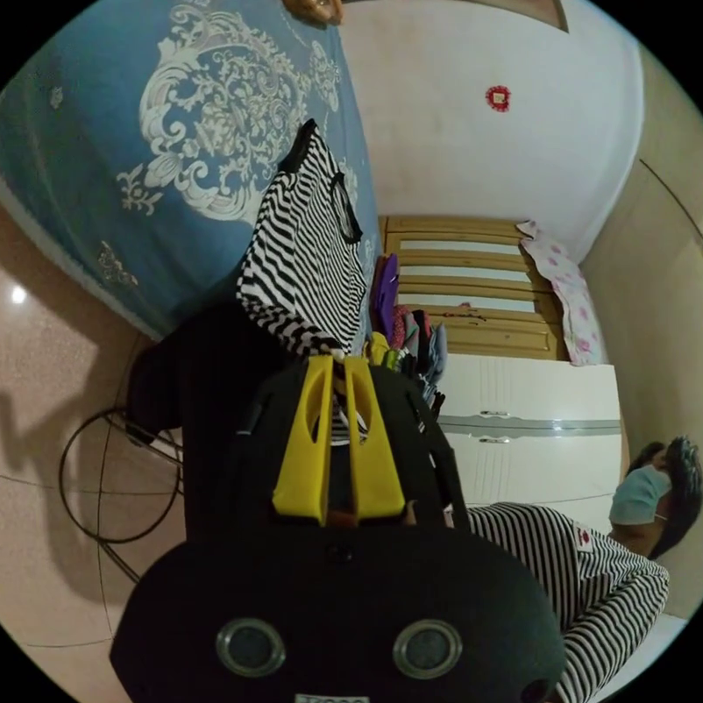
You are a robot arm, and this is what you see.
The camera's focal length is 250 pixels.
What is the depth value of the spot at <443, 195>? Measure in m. 2.50
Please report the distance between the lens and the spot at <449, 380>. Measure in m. 1.83
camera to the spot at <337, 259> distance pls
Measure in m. 0.66
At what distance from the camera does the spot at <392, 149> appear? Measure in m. 2.09
